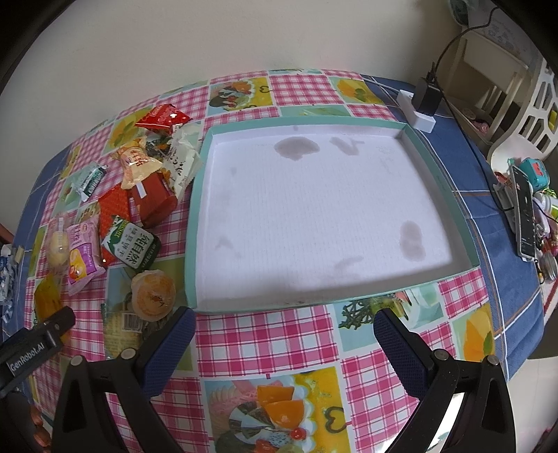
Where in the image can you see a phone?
(524, 223)

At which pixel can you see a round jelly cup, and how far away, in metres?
(153, 294), 0.159 metres

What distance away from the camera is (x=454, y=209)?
0.192 m

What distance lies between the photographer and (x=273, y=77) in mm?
368

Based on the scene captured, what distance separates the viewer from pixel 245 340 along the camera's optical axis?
163 mm

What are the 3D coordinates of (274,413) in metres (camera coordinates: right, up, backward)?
(-0.004, -0.152, -0.126)

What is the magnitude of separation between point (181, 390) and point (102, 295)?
0.485ft

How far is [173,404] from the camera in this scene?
126 millimetres

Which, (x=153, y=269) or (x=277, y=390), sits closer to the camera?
(x=277, y=390)

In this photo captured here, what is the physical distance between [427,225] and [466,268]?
71 mm

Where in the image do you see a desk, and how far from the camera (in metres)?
(265, 334), 0.165 metres

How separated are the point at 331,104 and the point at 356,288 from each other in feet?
1.028

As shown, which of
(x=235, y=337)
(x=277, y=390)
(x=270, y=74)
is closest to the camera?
(x=277, y=390)

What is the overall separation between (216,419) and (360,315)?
161 mm

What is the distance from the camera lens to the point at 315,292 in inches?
7.07

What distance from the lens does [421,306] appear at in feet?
0.544

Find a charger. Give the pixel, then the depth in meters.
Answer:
[424, 104], 0.272 meters

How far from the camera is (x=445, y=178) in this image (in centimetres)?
24.9

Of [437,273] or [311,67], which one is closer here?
[437,273]

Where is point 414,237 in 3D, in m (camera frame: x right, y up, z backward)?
(0.146, -0.009, -0.200)

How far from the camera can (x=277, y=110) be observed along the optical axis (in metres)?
0.320
